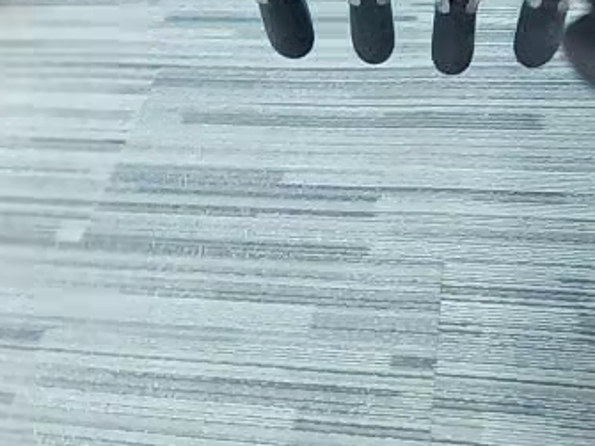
How far back from the lens is the spot at (324, 249)? Tell me briefly. Answer: Somewhere near 55.3 centimetres.
Give me the range from the camera to the spot at (153, 32). Tell me briefly. Answer: It's about 79.9 centimetres away.
What's the range from the camera to the spot at (409, 230)? Tell me briefly. Answer: I'd say 53.8 centimetres.
Quick one: depth of the spot at (114, 125)? Tell me briefly. Answer: About 71.9 centimetres.
Give the depth of the spot at (48, 187) relative to the camera. Tell me briefly. Answer: About 68.9 centimetres from the camera.
what depth is the spot at (446, 89) at
Tell me briefly. Answer: Somewhere near 62.5 centimetres.
